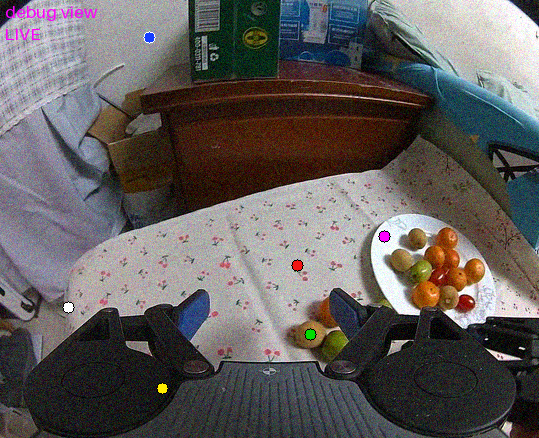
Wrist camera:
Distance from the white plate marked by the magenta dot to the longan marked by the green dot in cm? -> 17.7
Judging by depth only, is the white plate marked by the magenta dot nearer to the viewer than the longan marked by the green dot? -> No.
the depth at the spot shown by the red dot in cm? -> 29.0
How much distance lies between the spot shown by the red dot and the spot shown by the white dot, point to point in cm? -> 29.3
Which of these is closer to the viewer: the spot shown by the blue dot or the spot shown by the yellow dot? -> spot shown by the yellow dot
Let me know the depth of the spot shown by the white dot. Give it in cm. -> 22.7
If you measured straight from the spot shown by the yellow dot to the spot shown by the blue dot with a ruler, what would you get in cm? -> 79.6
